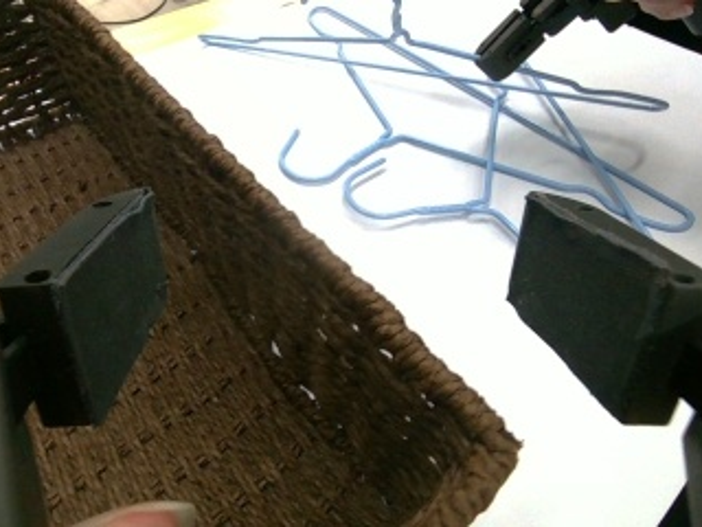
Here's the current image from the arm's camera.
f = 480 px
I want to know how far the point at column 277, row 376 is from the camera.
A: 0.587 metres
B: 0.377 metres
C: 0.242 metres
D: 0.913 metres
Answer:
C
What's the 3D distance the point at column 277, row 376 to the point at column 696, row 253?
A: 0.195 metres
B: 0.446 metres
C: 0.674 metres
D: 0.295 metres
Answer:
D
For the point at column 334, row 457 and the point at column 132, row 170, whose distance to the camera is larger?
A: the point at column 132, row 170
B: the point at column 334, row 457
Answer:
A
